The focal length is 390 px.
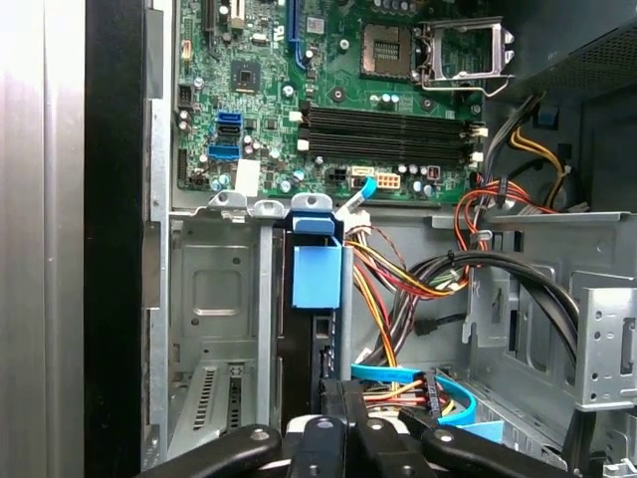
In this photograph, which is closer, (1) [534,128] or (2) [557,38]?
(2) [557,38]

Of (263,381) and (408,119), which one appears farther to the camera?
(408,119)

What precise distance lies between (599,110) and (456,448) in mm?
369

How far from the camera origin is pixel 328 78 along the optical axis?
30.6 cm

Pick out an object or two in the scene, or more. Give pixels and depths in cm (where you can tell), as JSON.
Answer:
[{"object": "flat blue cable", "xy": [409, 377]}, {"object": "disk", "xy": [316, 288], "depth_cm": 16.7}, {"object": "motherboard", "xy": [328, 90], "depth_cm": 30.7}]

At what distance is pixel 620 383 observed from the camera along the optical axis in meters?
0.193

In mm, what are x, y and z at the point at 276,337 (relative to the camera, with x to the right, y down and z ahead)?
(-18, 40, 172)

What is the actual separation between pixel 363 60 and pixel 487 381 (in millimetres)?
278

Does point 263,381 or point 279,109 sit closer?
point 263,381

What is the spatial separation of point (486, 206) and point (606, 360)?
155mm

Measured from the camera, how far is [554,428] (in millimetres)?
251

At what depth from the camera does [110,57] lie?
0.436 ft

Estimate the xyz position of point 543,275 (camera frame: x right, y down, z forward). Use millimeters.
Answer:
(142, 19, 245)

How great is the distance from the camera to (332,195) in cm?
30.9

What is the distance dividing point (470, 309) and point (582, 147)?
20.2 centimetres

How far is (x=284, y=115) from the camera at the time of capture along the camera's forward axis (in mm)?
301

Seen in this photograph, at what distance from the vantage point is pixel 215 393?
0.252 meters

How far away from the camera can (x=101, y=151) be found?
5.28 inches
